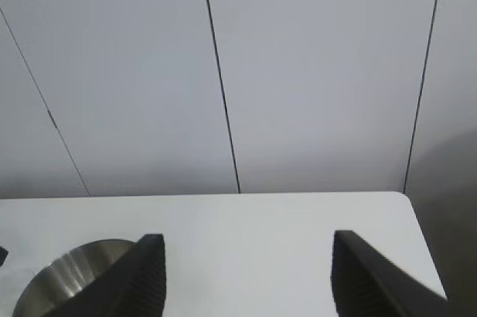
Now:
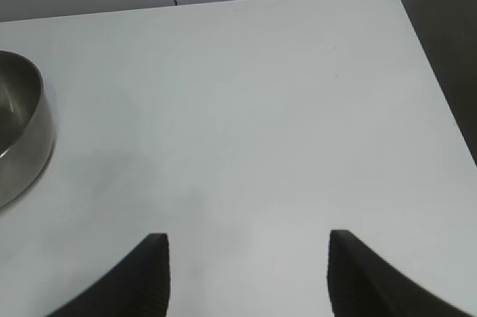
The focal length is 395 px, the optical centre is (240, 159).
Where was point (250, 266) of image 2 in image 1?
out of view
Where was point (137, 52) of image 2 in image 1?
[212, 234]
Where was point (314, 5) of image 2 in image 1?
[342, 201]
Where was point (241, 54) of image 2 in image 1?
[288, 242]
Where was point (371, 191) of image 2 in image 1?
out of view
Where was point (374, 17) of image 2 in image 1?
[389, 217]
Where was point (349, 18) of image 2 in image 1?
[370, 216]
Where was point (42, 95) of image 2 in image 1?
hidden
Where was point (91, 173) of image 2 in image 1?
out of view
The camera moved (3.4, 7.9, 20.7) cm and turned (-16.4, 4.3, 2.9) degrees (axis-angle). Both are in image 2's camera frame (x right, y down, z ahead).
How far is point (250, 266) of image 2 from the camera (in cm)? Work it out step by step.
In image 1: out of view, so can't triangulate
Depth ≈ 33.4 cm
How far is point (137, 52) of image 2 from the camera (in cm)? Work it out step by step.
In image 1: (212, 234)
Lens distortion: small
Without the rotation = (212, 234) rotated by (16.4, -4.3, -2.9) degrees = (183, 122)
Parallax in y = 122 - 52 = 70 px
Pixels from centre = 122 - 159 = -37 px
Depth = (focal length · move down - pixels from centre · move ahead) / parallax = (395 · 7.9 - (-37) · 20.7) / 70 = (3120.5 - (-765.9)) / 70 = 3886.4 / 70 = 55.5 cm
